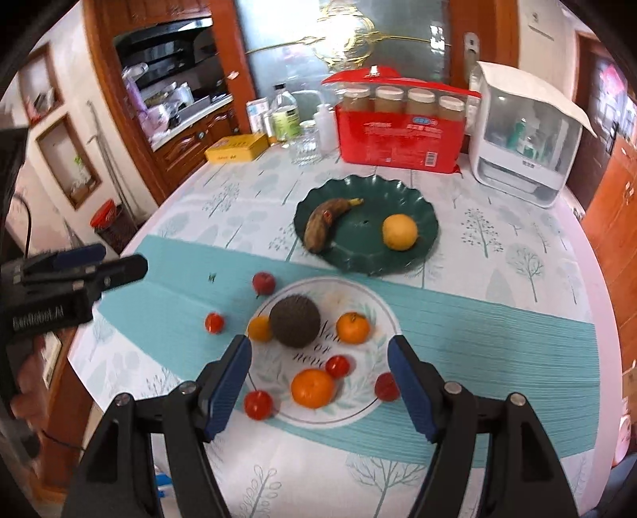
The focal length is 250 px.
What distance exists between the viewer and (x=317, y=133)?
0.522 meters

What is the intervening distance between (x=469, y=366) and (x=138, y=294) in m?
0.567

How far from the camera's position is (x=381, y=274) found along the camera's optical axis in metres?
0.346

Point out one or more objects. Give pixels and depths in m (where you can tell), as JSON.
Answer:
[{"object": "white appliance", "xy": [525, 139]}, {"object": "yellow box", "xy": [237, 148], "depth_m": 0.603}, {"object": "small red fruit", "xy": [338, 366], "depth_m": 0.255}, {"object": "white plate", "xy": [370, 398], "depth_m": 0.247}, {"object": "browned banana", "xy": [322, 227], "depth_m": 0.358}, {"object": "orange", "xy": [399, 232], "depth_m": 0.330}]

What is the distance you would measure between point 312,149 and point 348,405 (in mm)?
547

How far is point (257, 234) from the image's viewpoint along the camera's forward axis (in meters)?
0.429

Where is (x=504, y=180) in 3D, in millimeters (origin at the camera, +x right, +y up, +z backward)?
(438, 222, -422)

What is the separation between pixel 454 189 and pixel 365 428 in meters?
0.487

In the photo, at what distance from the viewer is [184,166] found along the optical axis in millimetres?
1333

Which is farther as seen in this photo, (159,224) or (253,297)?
(159,224)

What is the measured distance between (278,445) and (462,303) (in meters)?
0.302

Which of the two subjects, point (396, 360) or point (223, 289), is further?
point (223, 289)

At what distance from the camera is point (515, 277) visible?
12.06 inches

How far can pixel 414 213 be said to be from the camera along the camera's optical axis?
399 millimetres

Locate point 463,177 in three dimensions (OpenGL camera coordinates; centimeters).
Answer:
(34.6, 23.1, -47.9)

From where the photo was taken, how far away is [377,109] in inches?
16.15

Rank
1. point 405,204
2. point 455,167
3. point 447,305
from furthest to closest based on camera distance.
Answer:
point 455,167 → point 405,204 → point 447,305

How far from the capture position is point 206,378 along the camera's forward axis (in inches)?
3.29
